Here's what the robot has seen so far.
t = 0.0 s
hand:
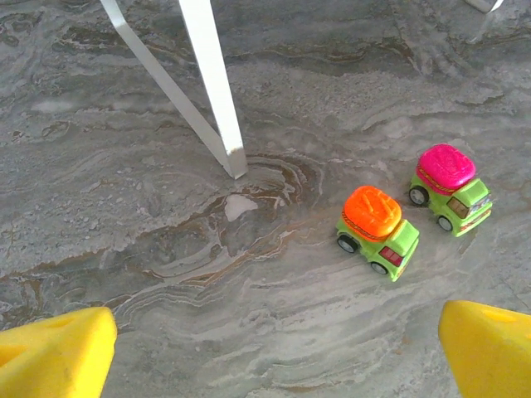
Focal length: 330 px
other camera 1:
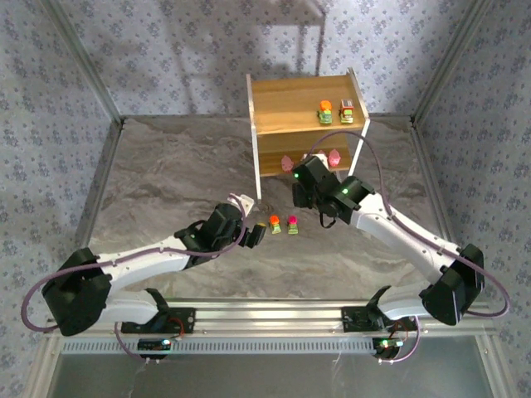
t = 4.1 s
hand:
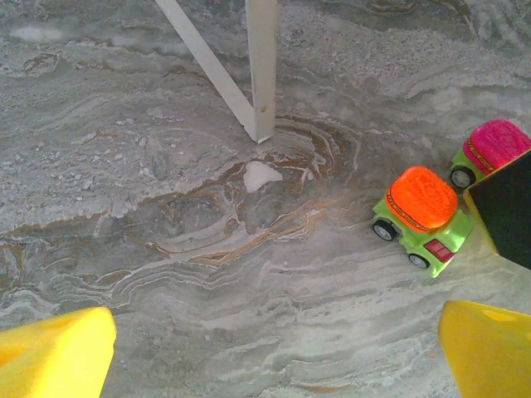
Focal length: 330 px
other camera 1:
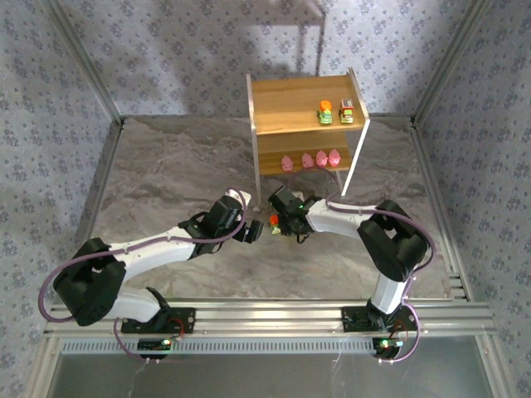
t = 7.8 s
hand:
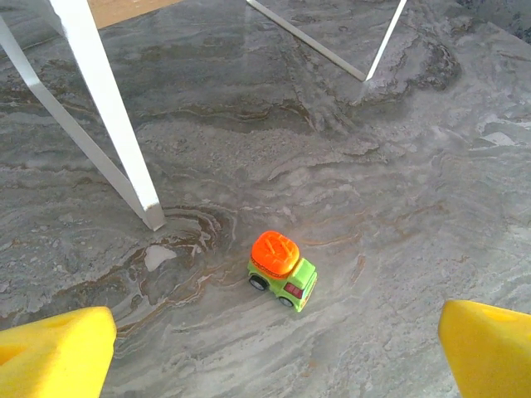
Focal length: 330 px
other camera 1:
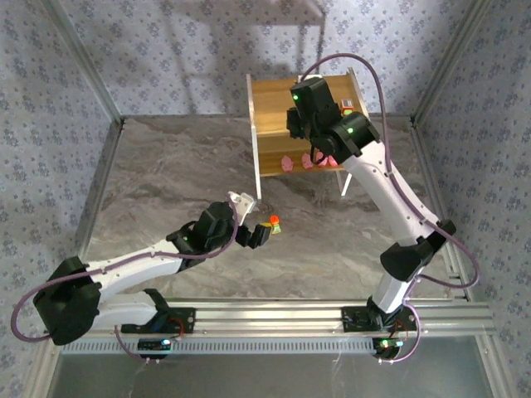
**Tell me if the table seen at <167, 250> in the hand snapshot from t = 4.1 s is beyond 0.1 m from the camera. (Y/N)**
Y

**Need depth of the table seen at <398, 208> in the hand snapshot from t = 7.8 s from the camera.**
About 0.282 m from the camera.

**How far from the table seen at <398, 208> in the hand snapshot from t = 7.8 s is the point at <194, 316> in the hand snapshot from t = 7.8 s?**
Looks like 0.189 m.

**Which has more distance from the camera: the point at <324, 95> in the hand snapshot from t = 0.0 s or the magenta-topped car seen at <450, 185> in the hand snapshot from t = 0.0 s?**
The more distant is the point at <324, 95> in the hand snapshot from t = 0.0 s.

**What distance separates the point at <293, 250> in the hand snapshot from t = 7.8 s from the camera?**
Approximately 0.211 m.

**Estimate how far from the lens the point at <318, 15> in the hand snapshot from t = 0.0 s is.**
I'd say 0.302 m.

